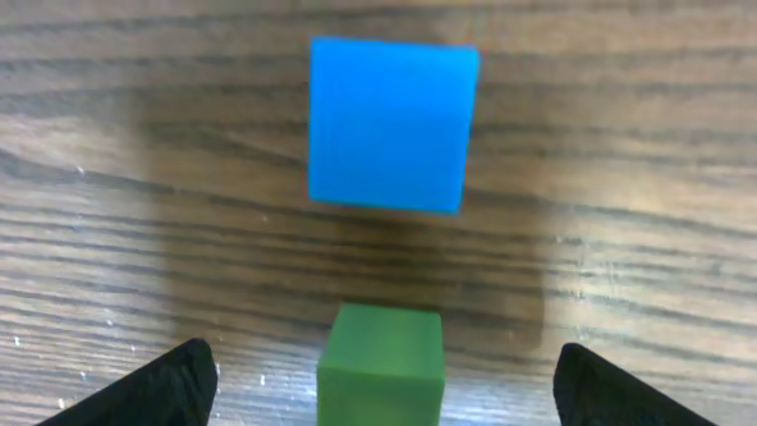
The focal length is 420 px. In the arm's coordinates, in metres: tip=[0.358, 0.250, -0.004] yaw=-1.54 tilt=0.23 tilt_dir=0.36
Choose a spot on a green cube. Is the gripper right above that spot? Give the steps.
Green cube: at (381, 375)
Spot straight below the gripper: (382, 363)
Error right in the picture ≈ 0.000 m
Error up in the picture ≈ 0.007 m (as if seen from straight overhead; perspective puts the point's pixel below the landing spot)
Picture right, in the arm's axes = (cos(yaw), sin(yaw)) = (cos(-1.54), sin(-1.54)) = (0.031, -1.000)
Picture up, in the arm's axes = (-sin(yaw), cos(yaw)) = (1.000, 0.031)
Move = error right × picture right + error up × picture up = 0.000 × (0.031, -1.000) + 0.007 × (1.000, 0.031) = (0.007, 0.000) m
New position = tip + move = (0.358, 0.250) + (0.007, 0.000) = (0.365, 0.250) m
Length of the move = √(0.007² + 0.000²) = 0.007 m
Lined up (within 0.02 m)? 0.007 < 0.02, so yes
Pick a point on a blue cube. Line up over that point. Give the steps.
Blue cube: at (390, 122)
Spot straight below the gripper: (382, 363)
Error right in the picture ≈ 0.001 m
Error up in the picture ≈ 0.056 m
Picture right, in the arm's axes = (cos(yaw), sin(yaw)) = (cos(-1.54), sin(-1.54)) = (0.031, -1.000)
Picture up, in the arm's axes = (-sin(yaw), cos(yaw)) = (1.000, 0.031)
Move = error right × picture right + error up × picture up = 0.001 × (0.031, -1.000) + 0.056 × (1.000, 0.031) = (0.056, 0.001) m
New position = tip + move = (0.358, 0.250) + (0.056, 0.001) = (0.414, 0.251) m
Length of the move = √(0.056² + 0.001²) = 0.056 m
Lined up already (within 0.02 m)? 0.056 ≥ 0.02, so no
